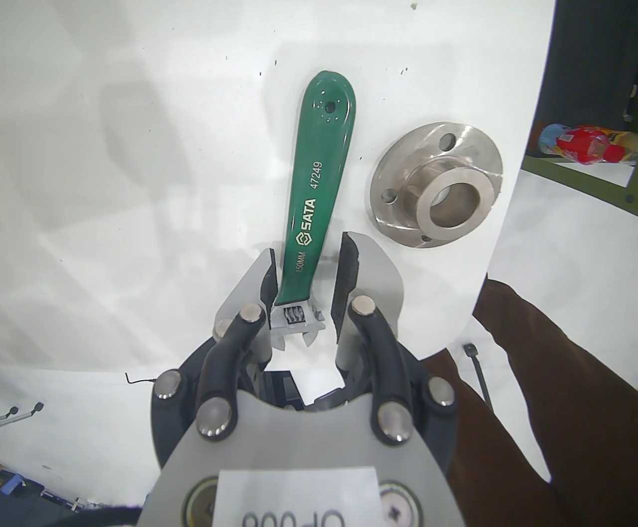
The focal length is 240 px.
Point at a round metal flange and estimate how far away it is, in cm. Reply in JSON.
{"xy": [435, 185], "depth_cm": 9.2}
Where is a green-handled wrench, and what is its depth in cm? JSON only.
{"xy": [326, 118], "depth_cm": 9.2}
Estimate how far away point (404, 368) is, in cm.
6.5
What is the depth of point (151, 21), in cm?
8.3
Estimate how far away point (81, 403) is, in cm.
143.0
